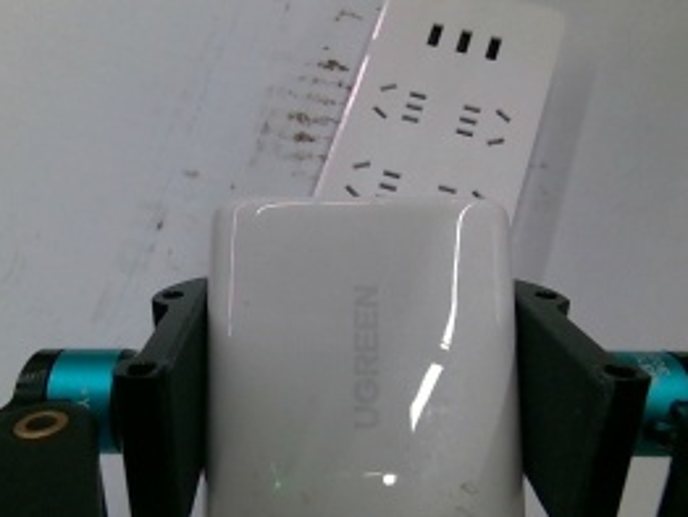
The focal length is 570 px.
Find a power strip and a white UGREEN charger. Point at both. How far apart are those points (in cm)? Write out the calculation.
Power strip: pixel (442, 116), depth ≈ 25.9 cm
White UGREEN charger: pixel (366, 387), depth ≈ 9.3 cm
Offset across the image ≈ 11.5 cm
Depth offset = 25.9 − 9.3 = 16.6 cm
Total distance = √(offset across the image² + depth offset²) = √(11.5² + 16.6²) = 20.2 cm
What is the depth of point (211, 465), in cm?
9.3
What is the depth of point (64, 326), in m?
0.28
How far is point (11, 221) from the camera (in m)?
0.30
